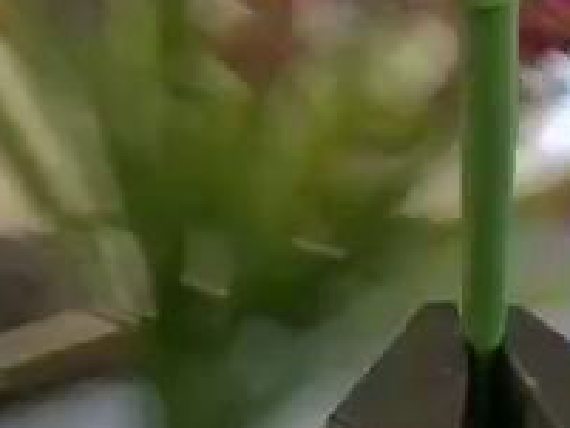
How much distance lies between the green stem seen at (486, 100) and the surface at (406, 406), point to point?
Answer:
0.031 m.
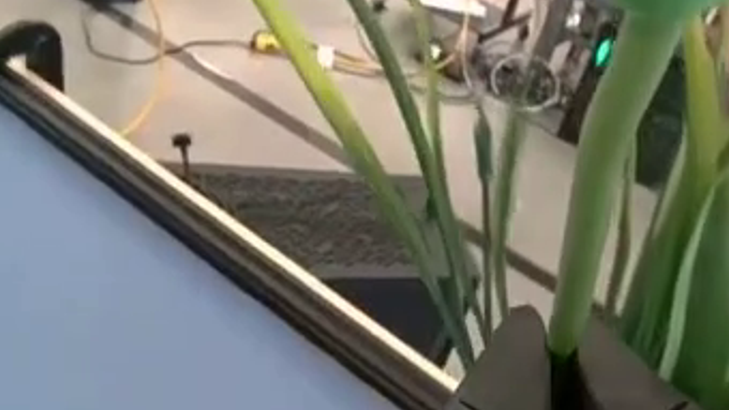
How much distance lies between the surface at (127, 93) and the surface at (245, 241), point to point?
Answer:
2.061 m.
